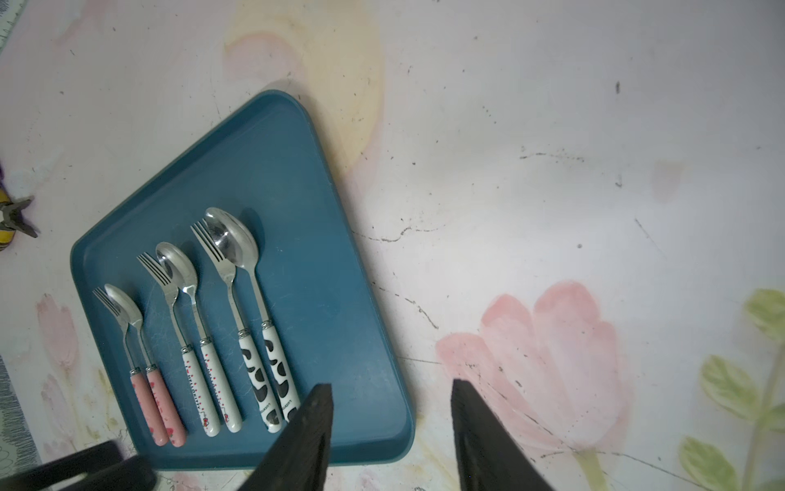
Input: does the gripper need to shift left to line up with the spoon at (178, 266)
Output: yes
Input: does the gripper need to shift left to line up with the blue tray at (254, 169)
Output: yes
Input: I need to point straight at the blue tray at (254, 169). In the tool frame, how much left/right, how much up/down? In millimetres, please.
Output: left by 112 mm, up by 36 mm
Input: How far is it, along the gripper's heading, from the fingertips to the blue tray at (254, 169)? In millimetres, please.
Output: around 164 mm
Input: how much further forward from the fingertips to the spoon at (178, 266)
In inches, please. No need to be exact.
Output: around 6 in
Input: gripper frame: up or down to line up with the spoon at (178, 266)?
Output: down
